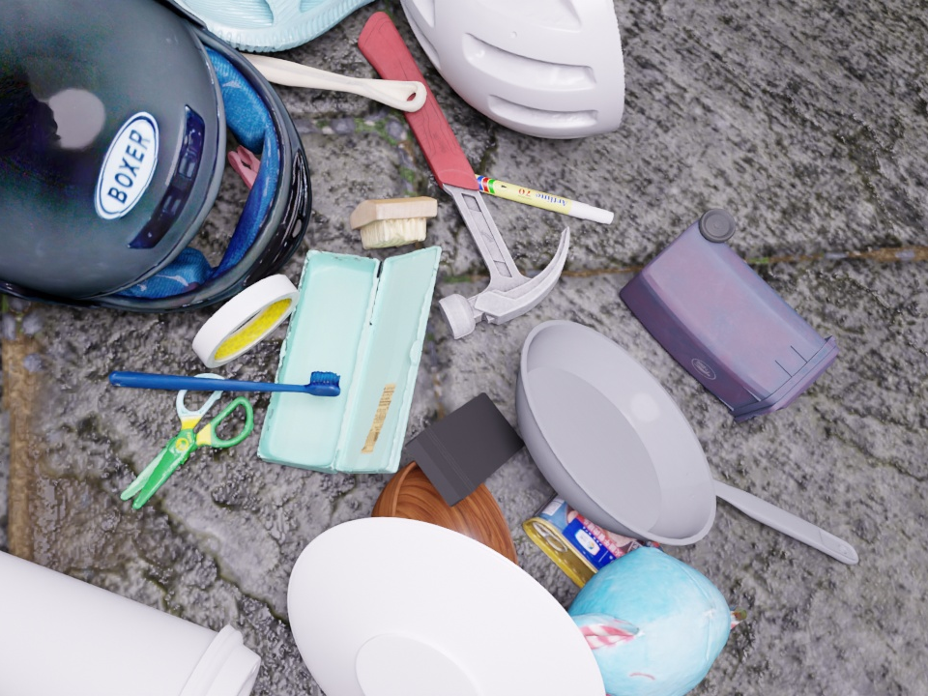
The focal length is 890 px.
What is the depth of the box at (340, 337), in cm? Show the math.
Edge pixels: (369, 258), (324, 471)
Actual span parallel to the image plane ≈ 17.5 cm
Apparent span = √((369 - 324)² + (471 - 258)²) = 218 px
Distance = focal length · actual span / apparent span = 890 · 17.5 / 218 = 71.4 cm
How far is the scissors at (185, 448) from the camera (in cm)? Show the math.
Edge pixels: (120, 495), (252, 407)
Actual span parallel to the image plane ≈ 12.6 cm
Apparent span = √((252 - 120)² + (495 - 407)²) = 159 px
Distance = focal length · actual span / apparent span = 890 · 12.6 / 159 = 70.5 cm
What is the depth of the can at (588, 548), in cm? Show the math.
Edge pixels: (548, 502), (608, 563)
Actual span parallel to the image plane ≈ 6.9 cm
Apparent span = √((608 - 548)² + (563 - 502)²) = 86 px
Distance = focal length · actual span / apparent span = 890 · 6.9 / 86 = 71.4 cm
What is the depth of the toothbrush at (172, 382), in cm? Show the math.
Edge pixels: (110, 383), (339, 383)
Actual span parallel to the image plane ≈ 18.0 cm
Apparent span = 339 - 110 = 229 px
Distance = focal length · actual span / apparent span = 890 · 18.0 / 229 = 70.0 cm
